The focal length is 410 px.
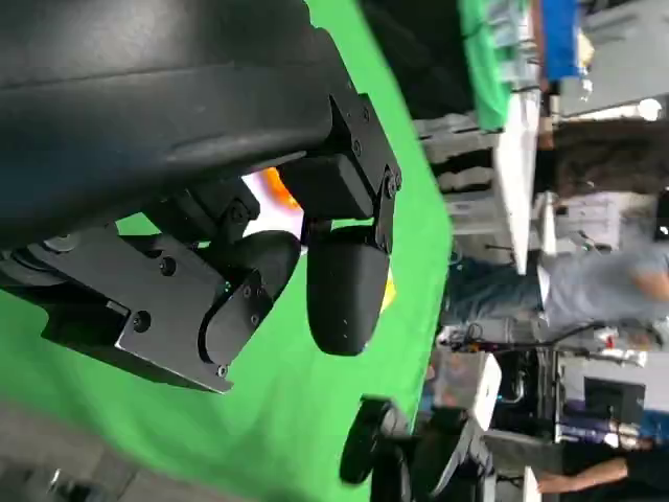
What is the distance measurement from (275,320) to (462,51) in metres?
0.825

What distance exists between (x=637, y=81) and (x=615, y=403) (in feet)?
7.255

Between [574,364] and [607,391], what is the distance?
0.831 feet

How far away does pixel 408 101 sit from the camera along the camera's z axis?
3.547ft

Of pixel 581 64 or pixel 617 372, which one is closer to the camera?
pixel 581 64

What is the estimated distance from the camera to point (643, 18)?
1372 mm

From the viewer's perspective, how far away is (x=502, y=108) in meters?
1.022

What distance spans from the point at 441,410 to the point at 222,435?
0.183m

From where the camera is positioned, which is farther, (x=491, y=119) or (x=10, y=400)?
(x=491, y=119)

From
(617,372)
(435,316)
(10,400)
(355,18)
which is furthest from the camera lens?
(617,372)

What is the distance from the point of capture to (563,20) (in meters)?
0.920

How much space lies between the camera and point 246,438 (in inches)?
14.36

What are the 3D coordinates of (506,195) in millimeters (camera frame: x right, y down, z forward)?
(486, -169, 1201)

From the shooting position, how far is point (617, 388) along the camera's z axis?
8.939 feet

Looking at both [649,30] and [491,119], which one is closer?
[491,119]

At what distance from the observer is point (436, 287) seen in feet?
2.662

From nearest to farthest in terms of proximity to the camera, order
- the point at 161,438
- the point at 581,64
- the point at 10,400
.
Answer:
the point at 10,400 → the point at 161,438 → the point at 581,64

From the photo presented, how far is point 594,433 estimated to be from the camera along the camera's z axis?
2.713 metres

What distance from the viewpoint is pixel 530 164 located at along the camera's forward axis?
1.560 m

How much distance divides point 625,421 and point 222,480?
3.171 meters

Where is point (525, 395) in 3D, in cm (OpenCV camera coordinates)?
(133.7, 103.9, 295.3)

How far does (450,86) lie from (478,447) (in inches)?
36.25

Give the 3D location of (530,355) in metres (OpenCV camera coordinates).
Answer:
(1.392, 0.752, 2.996)
